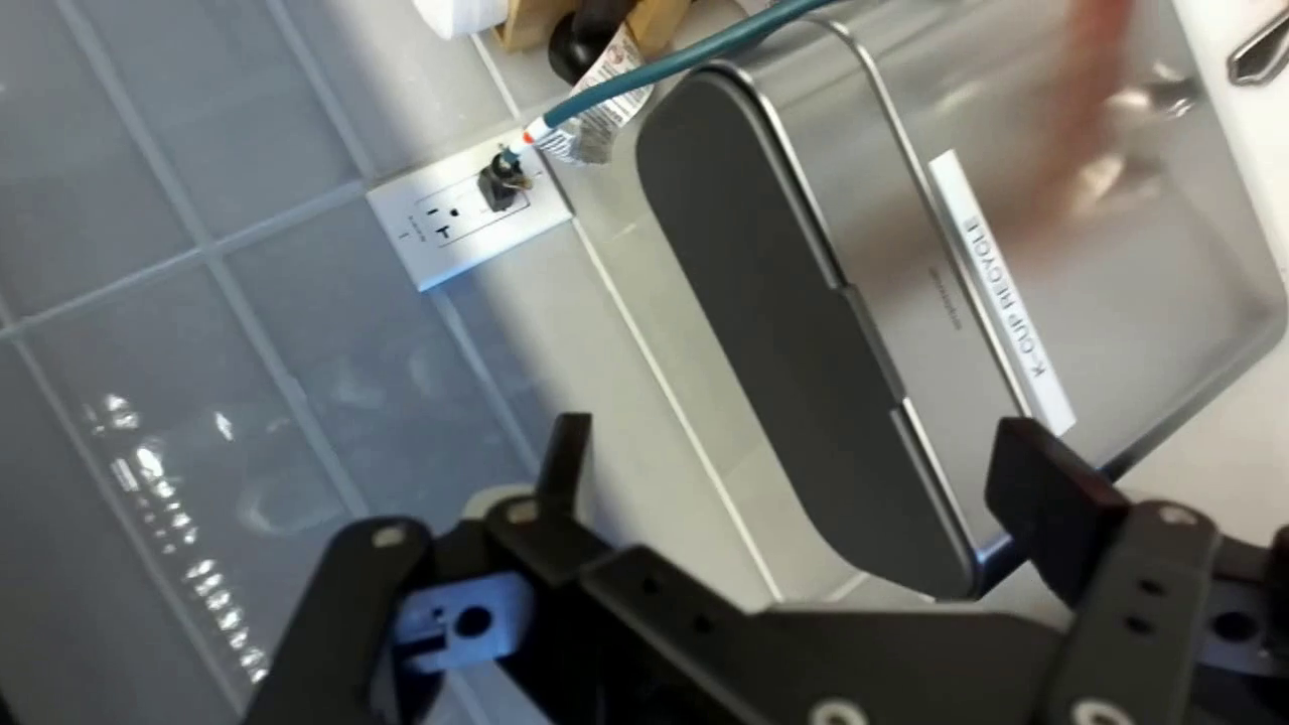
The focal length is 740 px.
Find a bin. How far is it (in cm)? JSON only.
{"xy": [775, 332], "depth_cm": 31.6}
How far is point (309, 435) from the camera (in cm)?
44.8
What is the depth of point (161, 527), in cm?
42.0
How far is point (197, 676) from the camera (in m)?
0.418
